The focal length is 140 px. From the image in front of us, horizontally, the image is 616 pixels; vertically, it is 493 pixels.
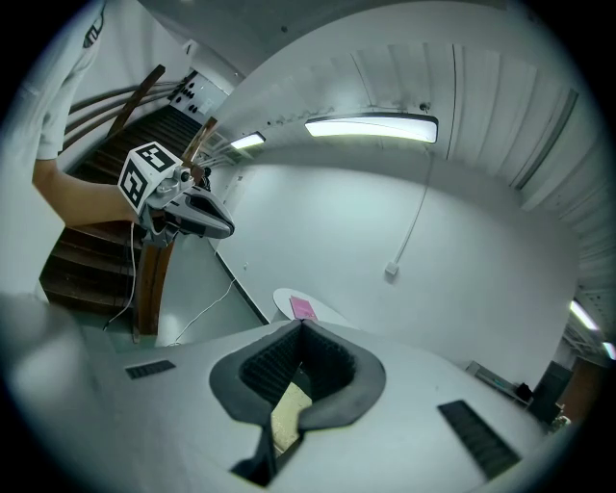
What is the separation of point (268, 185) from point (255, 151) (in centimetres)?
129.4

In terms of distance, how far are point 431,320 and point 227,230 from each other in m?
1.367

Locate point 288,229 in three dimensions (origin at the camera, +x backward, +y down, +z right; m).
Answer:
(-1.763, -0.214, -0.234)

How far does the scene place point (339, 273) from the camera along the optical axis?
131.7 cm

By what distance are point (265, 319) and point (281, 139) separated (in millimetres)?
2709

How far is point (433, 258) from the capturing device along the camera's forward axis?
3.066 feet

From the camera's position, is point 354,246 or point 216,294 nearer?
point 354,246

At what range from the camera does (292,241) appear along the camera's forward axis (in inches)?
66.43

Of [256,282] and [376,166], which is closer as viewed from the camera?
[376,166]

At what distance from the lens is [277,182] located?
2115mm

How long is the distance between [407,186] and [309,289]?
138.6 centimetres

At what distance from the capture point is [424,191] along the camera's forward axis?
1056 millimetres

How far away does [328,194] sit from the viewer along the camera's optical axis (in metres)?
1.581

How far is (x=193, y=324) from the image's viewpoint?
1050 millimetres

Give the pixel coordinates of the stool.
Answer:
[287, 417]

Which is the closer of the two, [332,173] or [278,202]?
[332,173]

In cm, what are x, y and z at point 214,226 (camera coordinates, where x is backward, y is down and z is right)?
(-20.1, -3.1, -14.4)

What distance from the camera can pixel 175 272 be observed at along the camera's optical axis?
4.918 ft
